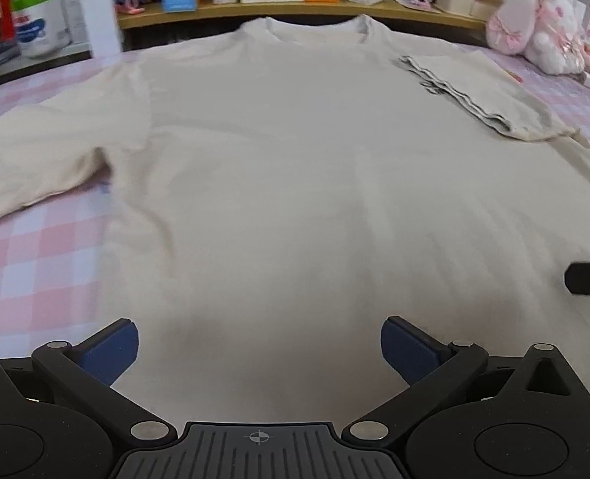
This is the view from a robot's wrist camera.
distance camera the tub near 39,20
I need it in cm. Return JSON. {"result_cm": 35.2}
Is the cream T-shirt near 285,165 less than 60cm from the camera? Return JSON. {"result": true}
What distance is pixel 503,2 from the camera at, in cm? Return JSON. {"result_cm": 48.4}
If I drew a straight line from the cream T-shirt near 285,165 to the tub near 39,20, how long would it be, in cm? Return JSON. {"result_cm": 41.9}
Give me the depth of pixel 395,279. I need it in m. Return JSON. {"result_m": 0.202}
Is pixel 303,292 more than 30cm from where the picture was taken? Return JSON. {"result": false}
